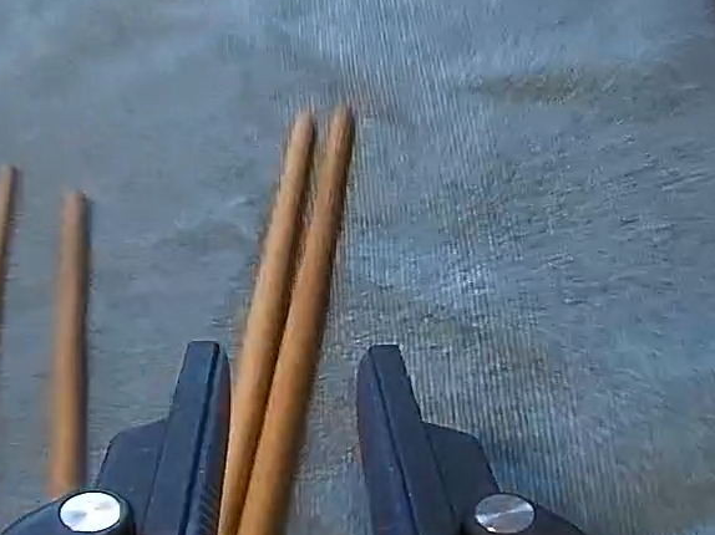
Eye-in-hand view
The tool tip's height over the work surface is 1.7 in.
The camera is 6.3 in above the work surface.
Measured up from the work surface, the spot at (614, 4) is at 0.0 in.
